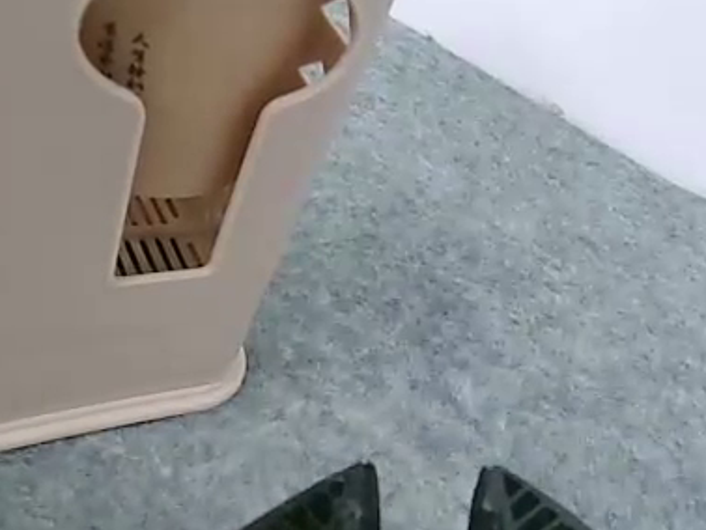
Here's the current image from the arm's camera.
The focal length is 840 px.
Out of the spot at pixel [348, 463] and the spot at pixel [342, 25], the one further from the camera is the spot at pixel [348, 463].
